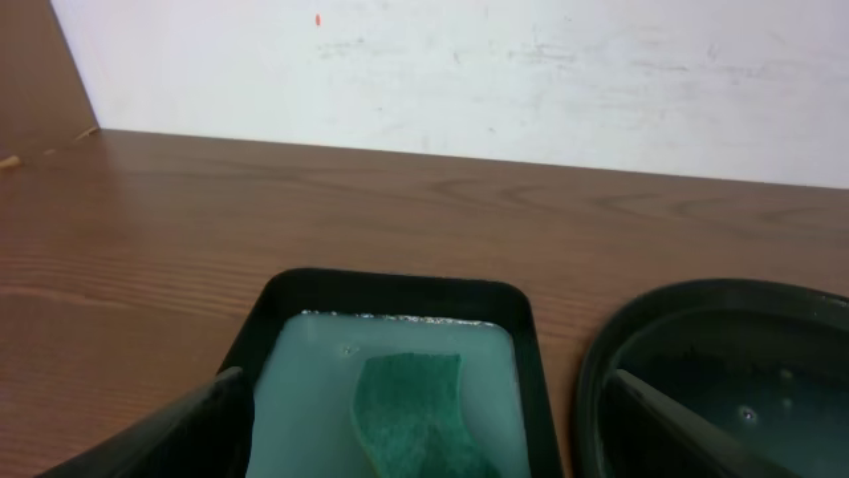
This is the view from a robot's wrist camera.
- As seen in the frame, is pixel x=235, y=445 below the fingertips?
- Yes.
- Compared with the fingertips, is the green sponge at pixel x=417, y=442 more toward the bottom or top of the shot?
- Bottom.
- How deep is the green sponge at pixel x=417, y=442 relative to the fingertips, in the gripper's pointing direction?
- 85 mm.
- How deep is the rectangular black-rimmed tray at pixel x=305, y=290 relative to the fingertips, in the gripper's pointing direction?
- 203 mm.
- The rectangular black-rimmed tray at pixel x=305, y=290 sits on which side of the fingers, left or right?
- Left.
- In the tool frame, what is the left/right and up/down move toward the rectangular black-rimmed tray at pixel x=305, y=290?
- Left by 91 mm / down by 104 mm.
